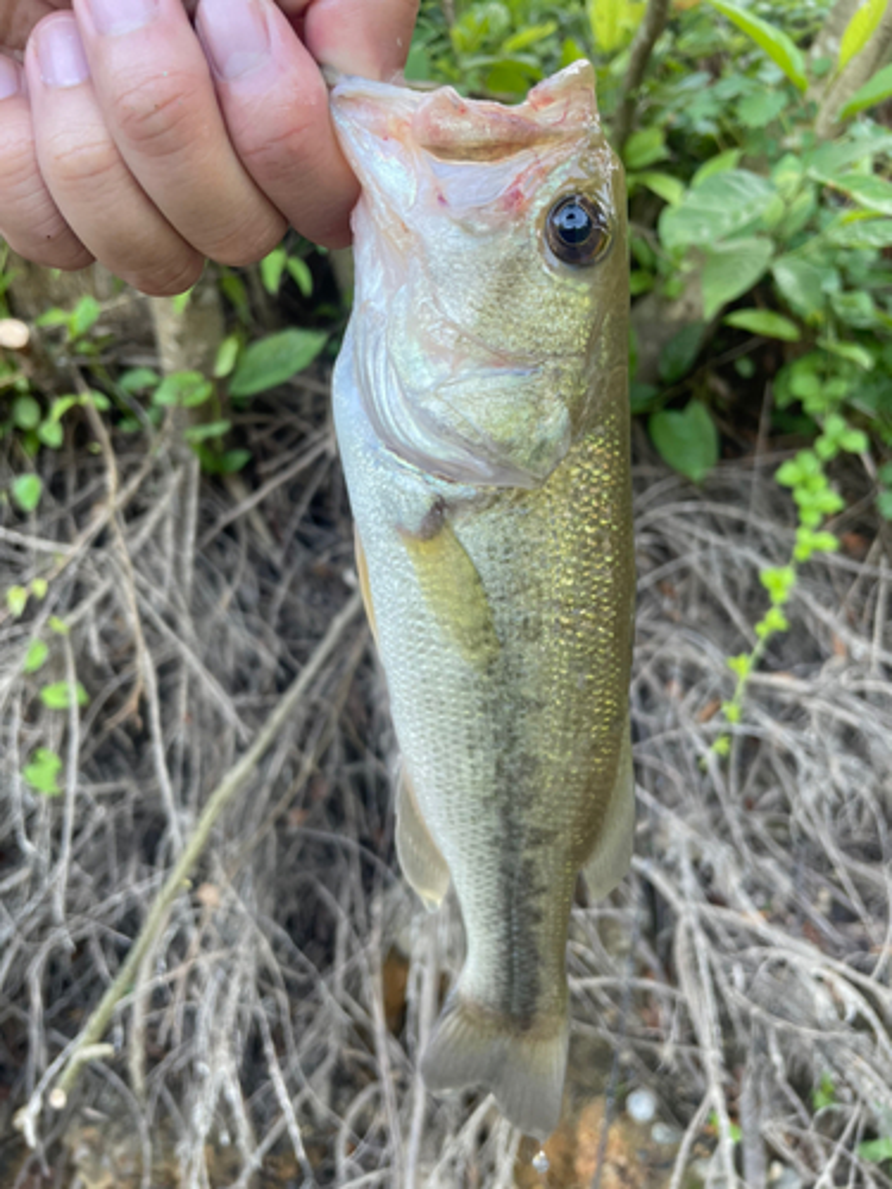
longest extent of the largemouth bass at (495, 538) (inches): 7.9
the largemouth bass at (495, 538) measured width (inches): 2.0
